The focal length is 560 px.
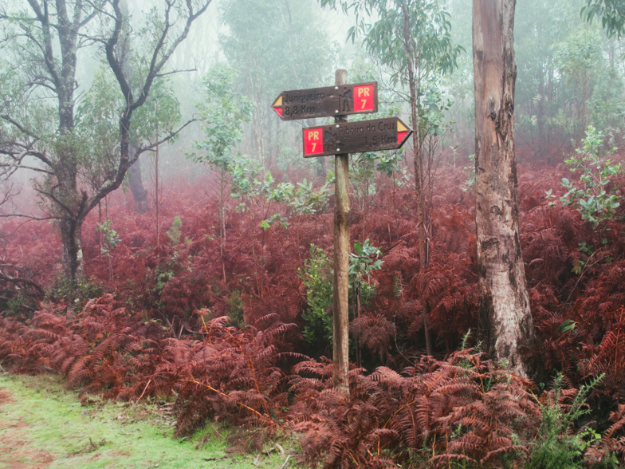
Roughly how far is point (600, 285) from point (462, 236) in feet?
9.26

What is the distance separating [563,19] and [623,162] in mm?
16237

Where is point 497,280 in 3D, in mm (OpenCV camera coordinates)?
(2119, 523, 6166)

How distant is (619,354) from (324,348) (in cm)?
408

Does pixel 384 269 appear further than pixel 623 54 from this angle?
No

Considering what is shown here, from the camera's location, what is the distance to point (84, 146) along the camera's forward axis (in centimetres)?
1124

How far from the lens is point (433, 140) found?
8849 mm

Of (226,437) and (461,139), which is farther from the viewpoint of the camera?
(461,139)

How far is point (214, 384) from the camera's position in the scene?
252 inches

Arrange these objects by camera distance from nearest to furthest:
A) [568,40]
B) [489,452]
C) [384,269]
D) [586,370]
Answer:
[489,452], [586,370], [384,269], [568,40]

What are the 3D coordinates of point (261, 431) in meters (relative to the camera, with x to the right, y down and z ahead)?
(-0.50, 2.01, 5.73)

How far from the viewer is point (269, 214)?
13.0 m

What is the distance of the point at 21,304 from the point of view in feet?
39.2

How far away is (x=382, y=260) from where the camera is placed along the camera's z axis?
8.06 metres

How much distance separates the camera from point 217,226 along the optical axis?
12831 millimetres

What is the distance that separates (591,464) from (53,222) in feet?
47.9

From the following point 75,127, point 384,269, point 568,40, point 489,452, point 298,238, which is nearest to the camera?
point 489,452

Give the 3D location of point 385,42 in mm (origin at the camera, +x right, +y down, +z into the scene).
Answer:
(1399, -3573, 10435)

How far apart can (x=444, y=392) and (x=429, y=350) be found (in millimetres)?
2304

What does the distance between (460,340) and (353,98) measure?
3579mm

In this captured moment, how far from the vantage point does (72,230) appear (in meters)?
11.6

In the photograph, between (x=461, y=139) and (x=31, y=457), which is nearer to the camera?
(x=31, y=457)

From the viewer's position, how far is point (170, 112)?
40.7 feet
